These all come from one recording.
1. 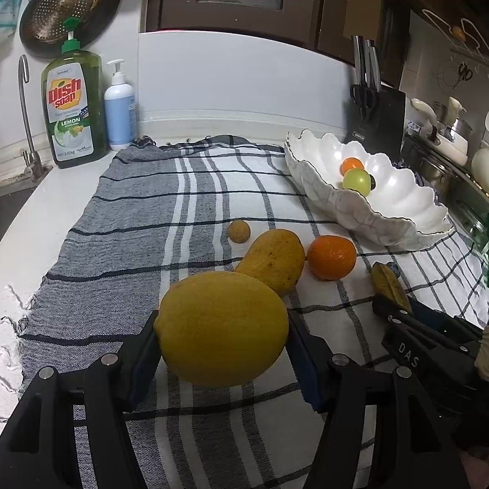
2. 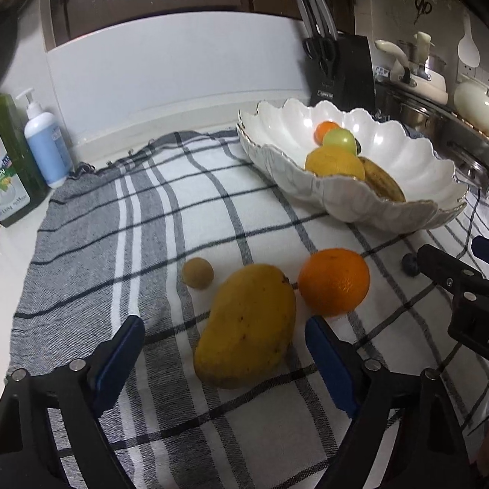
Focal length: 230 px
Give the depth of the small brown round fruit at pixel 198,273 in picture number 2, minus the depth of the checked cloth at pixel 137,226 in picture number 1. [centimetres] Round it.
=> -8 cm
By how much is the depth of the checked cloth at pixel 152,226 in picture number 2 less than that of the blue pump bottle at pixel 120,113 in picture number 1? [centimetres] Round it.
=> 12 cm
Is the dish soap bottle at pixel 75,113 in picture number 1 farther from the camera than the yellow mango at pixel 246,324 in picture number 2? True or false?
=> true
